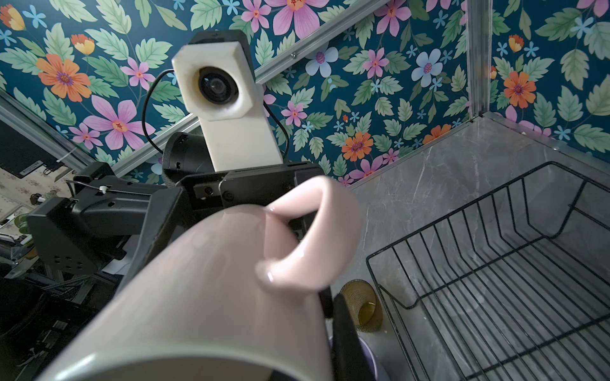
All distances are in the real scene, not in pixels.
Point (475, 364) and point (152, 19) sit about 81.8 centimetres from each other.
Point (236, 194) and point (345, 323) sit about 9.8 centimetres from each other.
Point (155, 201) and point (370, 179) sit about 60.4 centimetres from each other.
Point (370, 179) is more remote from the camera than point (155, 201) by 54.3 centimetres.
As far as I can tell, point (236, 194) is 13.8 centimetres from the camera.
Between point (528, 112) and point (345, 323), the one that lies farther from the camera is point (528, 112).
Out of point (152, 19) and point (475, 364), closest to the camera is point (475, 364).
